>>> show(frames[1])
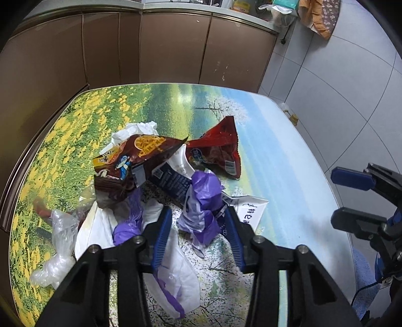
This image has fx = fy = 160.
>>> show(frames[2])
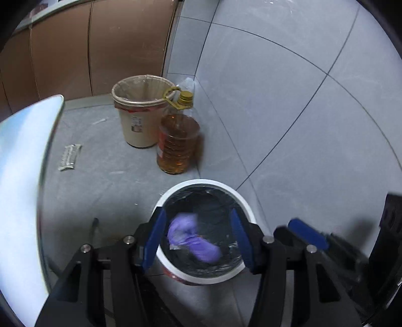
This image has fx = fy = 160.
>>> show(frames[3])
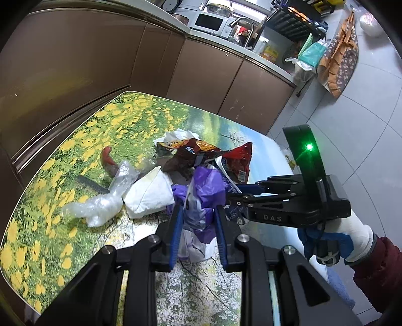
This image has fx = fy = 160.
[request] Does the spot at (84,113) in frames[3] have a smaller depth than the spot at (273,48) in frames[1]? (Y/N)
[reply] Y
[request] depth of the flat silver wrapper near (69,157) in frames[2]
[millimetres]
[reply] 566
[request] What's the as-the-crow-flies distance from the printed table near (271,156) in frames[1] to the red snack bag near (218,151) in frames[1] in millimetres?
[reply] 124
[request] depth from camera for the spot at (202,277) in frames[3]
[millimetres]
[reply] 151
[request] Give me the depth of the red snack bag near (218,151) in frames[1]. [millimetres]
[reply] 176
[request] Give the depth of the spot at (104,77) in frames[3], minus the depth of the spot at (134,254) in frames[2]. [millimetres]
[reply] 305
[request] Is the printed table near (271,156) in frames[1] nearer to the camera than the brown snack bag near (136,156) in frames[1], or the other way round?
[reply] brown snack bag
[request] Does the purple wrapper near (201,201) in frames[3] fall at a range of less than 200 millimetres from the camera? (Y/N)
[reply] Y
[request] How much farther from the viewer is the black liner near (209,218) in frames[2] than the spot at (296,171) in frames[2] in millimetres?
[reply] 219
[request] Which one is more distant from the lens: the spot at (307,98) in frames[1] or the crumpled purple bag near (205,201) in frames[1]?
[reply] spot at (307,98) in frames[1]
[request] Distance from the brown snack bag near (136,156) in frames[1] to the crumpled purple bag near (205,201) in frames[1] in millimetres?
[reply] 66
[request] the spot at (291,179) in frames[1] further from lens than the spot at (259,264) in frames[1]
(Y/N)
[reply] Y
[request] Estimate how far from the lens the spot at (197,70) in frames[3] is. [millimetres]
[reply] 982
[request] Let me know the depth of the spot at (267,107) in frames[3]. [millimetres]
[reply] 1063
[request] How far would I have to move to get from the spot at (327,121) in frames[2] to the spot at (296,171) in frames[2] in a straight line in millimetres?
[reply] 108
